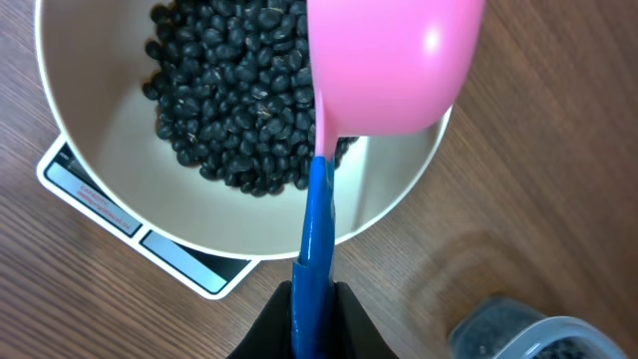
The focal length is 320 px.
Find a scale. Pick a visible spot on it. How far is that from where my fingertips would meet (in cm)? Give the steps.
Where the fingertips would meet: at (315, 297), depth ≈ 9.5 cm
Scale: at (211, 273), depth ≈ 23.6 cm
Ahead = object depth - fingertip depth = 23.6 - 9.5 = 14.1 cm
Right of the fingertips ≈ -7.6 cm
Down from the fingertips ≈ 3.5 cm
Total distance = √(ahead² + right² + down²) = √(14.1² + (-7.6)² + 3.5²) = 16.4 cm
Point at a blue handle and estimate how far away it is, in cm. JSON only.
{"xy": [313, 284], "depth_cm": 7.1}
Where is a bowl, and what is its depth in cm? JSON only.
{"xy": [94, 33], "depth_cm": 13.8}
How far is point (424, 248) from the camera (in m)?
0.280
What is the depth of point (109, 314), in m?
0.251
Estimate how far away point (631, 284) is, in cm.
32.5
